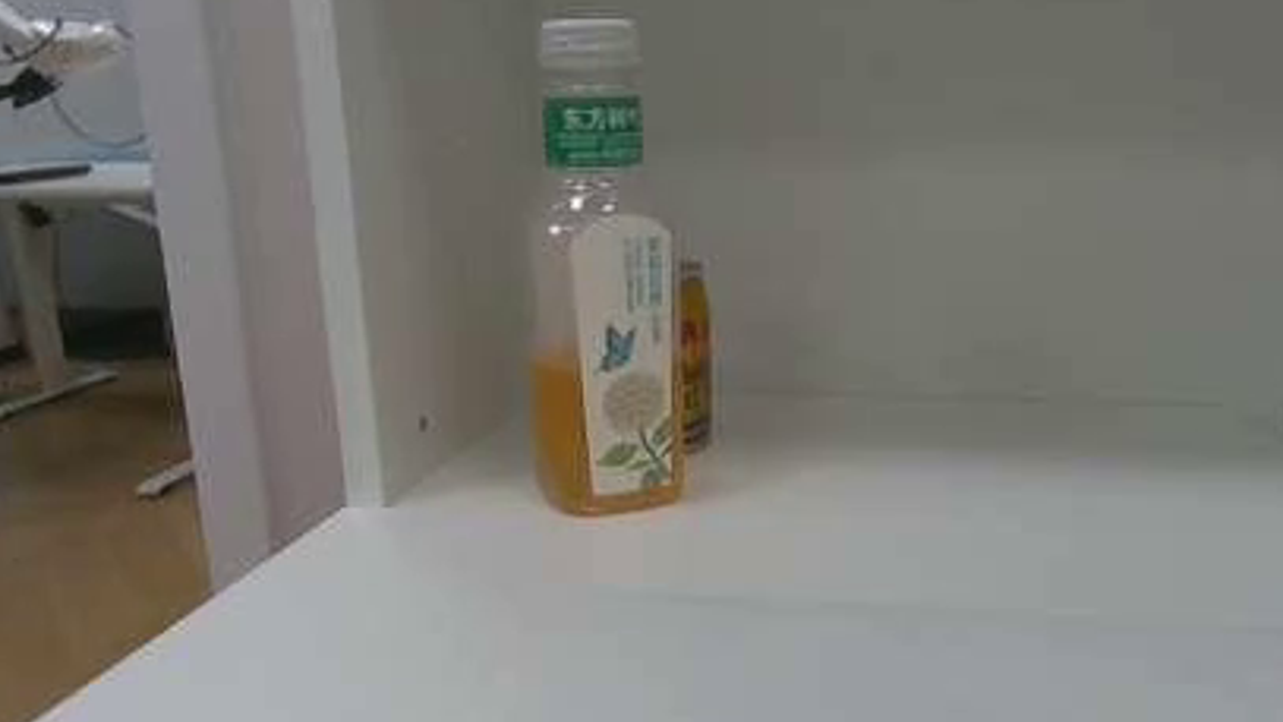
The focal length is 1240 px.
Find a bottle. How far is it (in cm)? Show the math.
Location: (606, 275)
Endpoints: (608, 20), (608, 512)
Apparent span = 512 - 20 = 492 px
Actual span ≈ 20.2 cm
Depth = focal length · actual span / apparent span = 1240 · 20.2 / 492 = 50.9 cm
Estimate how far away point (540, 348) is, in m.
0.530
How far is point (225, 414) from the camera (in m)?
0.830
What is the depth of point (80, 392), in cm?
396.3
